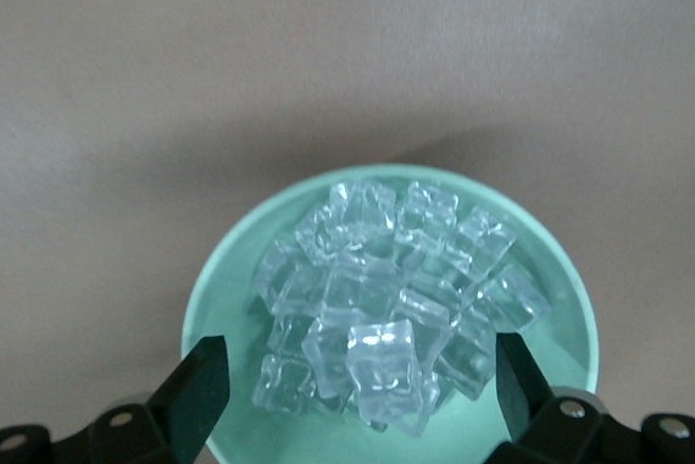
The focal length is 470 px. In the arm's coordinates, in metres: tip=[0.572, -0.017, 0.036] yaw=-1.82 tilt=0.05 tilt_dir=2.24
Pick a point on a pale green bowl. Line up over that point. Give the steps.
Pale green bowl: pixel (461, 434)
Where the gripper would land: (365, 322)
Offset right in the image ≈ 0.037 m
Offset up in the image ≈ -0.044 m
Image right, in the arm's axes = (cos(yaw), sin(yaw)) = (cos(-1.82), sin(-1.82)) = (-0.247, -0.969)
Image up, in the arm's axes = (-sin(yaw), cos(yaw)) = (0.969, -0.247)
Move = offset right × image right + offset up × image up = 0.037 × (-0.247, -0.969) + (-0.044) × (0.969, -0.247) = (-0.052, -0.025) m
New position = tip + move = (0.572, -0.017) + (-0.052, -0.025) = (0.520, -0.042) m
Distance to move = √((-0.052)² + (-0.025)²) = 0.058 m
Already lined up (within 0.02 m)? 0.058 ≥ 0.02, so no
